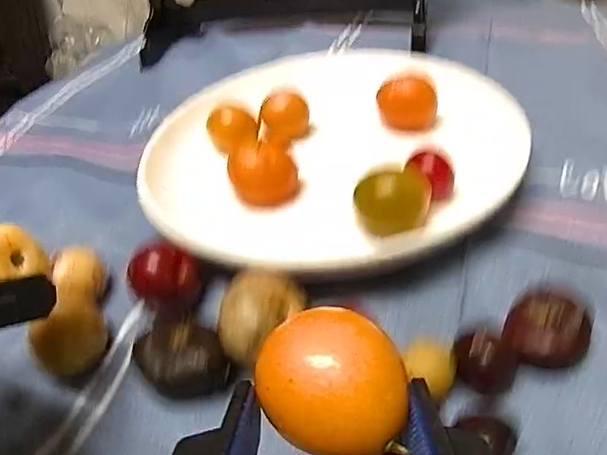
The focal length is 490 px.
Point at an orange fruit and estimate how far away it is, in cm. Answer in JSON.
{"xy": [331, 382], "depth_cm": 10.4}
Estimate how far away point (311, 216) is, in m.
0.287
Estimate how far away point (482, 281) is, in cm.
24.1
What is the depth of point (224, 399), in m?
0.208
